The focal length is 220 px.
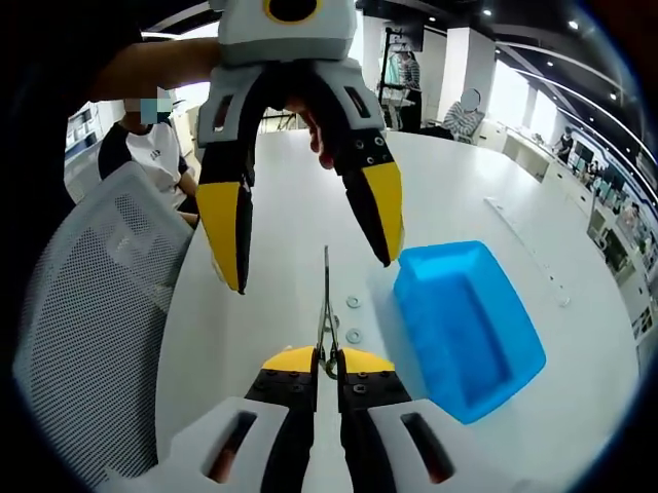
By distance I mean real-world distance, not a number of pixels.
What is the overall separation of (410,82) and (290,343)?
2.60m

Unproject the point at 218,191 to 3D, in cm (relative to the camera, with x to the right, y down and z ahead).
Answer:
(-4.9, -2.6, 8.4)

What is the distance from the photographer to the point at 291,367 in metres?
0.08

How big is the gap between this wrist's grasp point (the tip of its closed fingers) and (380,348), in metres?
0.08

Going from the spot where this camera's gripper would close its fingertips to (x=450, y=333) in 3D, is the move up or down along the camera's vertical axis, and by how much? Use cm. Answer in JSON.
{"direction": "down", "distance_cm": 2.4}

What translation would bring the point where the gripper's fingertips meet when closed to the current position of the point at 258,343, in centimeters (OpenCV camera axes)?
(-7.2, 2.6, 5.9)

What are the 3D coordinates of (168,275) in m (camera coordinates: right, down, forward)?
(-0.224, 0.034, 0.237)

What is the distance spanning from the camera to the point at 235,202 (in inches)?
3.32

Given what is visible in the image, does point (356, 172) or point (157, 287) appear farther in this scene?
point (157, 287)

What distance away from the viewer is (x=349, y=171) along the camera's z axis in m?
0.11

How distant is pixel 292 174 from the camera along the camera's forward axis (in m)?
0.41

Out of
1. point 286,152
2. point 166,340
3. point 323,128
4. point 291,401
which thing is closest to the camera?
point 291,401

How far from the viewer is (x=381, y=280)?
0.788 feet

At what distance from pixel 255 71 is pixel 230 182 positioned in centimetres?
7.2

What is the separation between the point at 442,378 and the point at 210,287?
25.1 centimetres

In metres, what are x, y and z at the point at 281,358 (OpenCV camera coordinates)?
(-0.023, 0.051, 0.091)

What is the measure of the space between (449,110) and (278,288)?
256.3 cm

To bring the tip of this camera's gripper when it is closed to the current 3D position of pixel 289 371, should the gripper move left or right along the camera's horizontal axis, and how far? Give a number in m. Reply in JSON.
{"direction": "left", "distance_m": 0.021}

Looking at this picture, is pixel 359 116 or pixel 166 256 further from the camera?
pixel 166 256

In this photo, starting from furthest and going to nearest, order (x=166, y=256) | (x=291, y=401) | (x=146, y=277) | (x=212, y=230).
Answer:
(x=166, y=256) > (x=146, y=277) > (x=212, y=230) > (x=291, y=401)

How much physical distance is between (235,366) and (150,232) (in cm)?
21.2

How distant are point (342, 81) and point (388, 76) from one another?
192.0 centimetres

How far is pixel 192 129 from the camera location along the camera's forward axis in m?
2.91

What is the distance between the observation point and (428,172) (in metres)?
0.46

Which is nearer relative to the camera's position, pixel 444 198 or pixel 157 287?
pixel 157 287

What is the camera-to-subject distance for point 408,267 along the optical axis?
18.7cm

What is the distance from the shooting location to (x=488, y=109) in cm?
280.1
